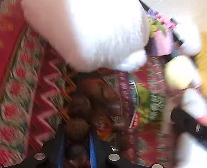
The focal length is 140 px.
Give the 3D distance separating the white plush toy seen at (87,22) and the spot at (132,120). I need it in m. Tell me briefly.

~0.142 m

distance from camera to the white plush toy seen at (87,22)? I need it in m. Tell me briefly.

Looks like 0.130 m.

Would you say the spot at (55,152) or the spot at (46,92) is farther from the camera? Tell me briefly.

the spot at (46,92)

